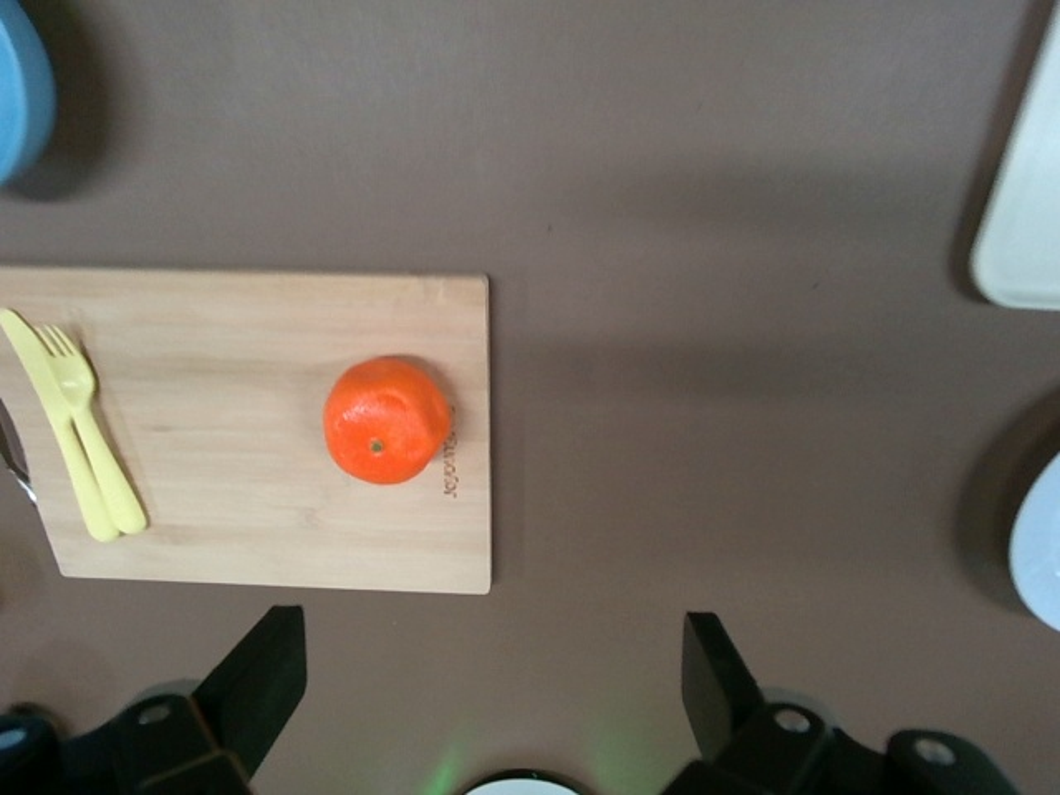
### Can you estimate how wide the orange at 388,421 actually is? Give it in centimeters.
~7.1 centimeters

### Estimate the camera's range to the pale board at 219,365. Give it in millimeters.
~410 millimeters

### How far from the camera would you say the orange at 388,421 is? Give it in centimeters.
~36.5 centimeters

